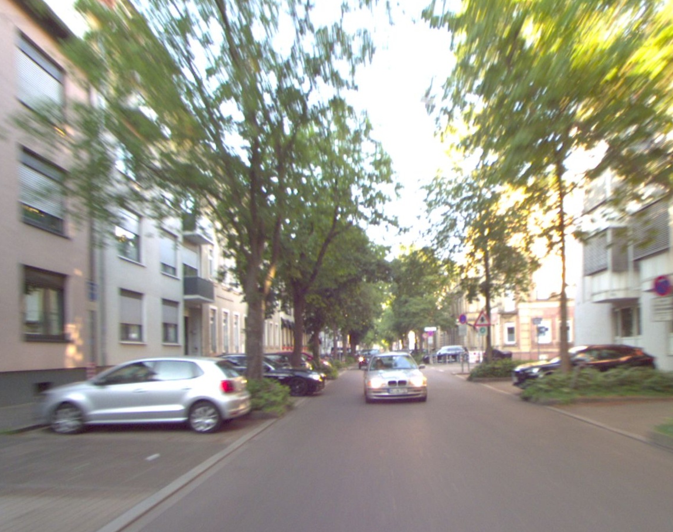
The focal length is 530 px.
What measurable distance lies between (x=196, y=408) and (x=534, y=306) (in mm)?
38535

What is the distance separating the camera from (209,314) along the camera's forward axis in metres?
29.1

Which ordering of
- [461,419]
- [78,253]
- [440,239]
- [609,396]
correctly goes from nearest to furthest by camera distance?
[461,419] < [609,396] < [78,253] < [440,239]

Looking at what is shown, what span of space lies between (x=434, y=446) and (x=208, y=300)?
19.8 m

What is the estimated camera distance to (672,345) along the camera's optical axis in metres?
18.7

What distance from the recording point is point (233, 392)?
393 inches

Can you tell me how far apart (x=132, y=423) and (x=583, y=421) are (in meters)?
9.08

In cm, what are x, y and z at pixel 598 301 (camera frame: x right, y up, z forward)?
(1154, -157, 2256)

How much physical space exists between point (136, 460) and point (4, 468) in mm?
1657

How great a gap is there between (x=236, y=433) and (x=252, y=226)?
4869 millimetres

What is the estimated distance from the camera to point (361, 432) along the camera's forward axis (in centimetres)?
1004

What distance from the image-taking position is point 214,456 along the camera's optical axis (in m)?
8.28

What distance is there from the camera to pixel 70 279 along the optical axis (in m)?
16.2

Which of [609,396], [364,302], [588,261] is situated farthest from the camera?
[364,302]

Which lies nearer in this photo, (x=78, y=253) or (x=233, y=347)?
(x=78, y=253)

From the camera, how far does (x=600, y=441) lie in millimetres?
8528

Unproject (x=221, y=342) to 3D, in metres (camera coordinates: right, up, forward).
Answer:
(-6.42, -4.54, 30.88)

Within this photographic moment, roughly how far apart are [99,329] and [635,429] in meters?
15.5

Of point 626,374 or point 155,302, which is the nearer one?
point 626,374

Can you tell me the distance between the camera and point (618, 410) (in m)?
12.0

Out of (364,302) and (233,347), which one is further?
(364,302)

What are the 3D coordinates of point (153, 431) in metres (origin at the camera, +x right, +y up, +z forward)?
(-3.32, -3.07, 9.72)

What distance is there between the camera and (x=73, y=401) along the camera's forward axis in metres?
9.77
